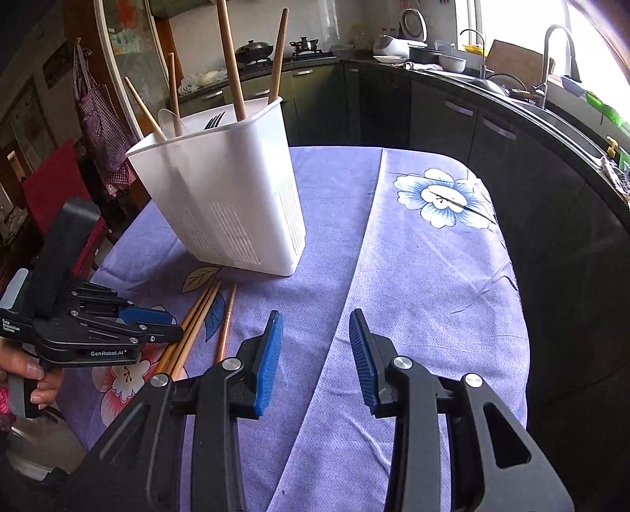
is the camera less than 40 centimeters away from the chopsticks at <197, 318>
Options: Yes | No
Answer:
Yes
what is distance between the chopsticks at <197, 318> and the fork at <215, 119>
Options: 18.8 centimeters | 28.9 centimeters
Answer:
18.8 centimeters
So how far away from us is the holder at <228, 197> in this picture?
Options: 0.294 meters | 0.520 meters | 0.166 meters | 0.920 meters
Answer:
0.166 meters
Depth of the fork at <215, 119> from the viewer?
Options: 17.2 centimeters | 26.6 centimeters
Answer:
17.2 centimeters
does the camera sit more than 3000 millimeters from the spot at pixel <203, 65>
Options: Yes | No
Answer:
No
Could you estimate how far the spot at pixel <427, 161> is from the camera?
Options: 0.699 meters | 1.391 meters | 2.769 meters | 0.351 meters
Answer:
0.351 meters
